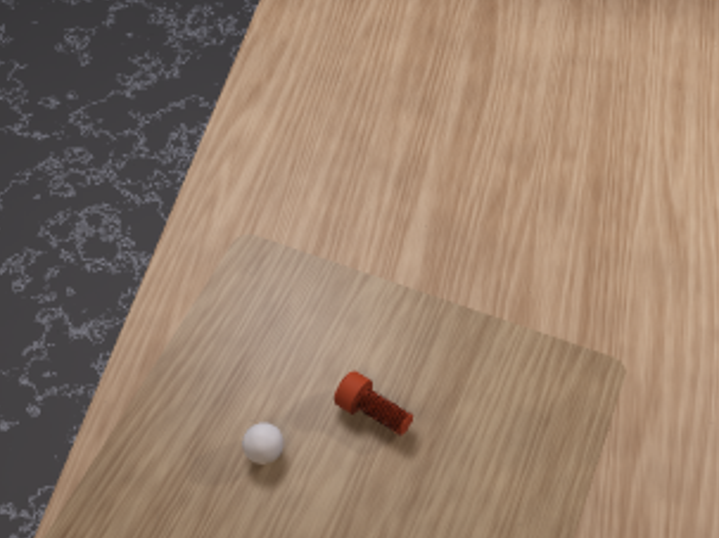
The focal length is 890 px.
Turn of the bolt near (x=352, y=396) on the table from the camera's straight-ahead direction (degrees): 50
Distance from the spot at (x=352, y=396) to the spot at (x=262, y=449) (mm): 79
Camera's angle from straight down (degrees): 35
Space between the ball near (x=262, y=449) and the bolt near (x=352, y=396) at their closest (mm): 48
